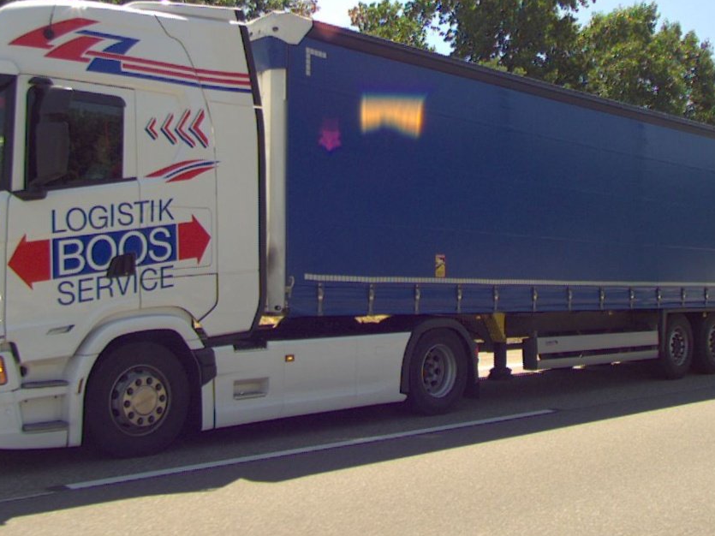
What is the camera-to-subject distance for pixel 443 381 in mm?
9628

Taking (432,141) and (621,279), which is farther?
(621,279)

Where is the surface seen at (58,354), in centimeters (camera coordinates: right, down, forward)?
(-240, 67, 672)

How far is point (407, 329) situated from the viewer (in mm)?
9249

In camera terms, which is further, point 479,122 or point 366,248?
point 479,122

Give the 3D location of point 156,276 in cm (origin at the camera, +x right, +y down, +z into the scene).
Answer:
(-173, 7, 724)

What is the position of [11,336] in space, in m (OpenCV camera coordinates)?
(-2.93, 0.57, 7.09)

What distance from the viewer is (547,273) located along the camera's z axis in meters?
11.0

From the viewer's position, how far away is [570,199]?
37.3ft

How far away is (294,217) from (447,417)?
9.09 ft

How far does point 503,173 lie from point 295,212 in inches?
131

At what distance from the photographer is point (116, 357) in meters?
7.16

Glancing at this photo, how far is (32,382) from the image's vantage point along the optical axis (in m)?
6.83

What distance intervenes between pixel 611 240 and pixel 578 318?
1.23 meters

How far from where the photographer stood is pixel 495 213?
1029 cm

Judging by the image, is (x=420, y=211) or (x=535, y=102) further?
(x=535, y=102)

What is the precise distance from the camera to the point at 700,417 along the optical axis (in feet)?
30.9

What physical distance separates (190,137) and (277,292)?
5.32 feet

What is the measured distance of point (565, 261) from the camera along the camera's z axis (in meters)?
11.3

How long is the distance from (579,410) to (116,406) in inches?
210

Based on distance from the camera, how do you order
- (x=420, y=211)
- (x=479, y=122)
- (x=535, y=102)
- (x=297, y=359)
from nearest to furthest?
(x=297, y=359), (x=420, y=211), (x=479, y=122), (x=535, y=102)

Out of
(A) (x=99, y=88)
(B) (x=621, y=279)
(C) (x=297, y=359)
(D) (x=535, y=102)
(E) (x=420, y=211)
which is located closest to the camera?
(A) (x=99, y=88)

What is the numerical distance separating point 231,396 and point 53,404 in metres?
1.64
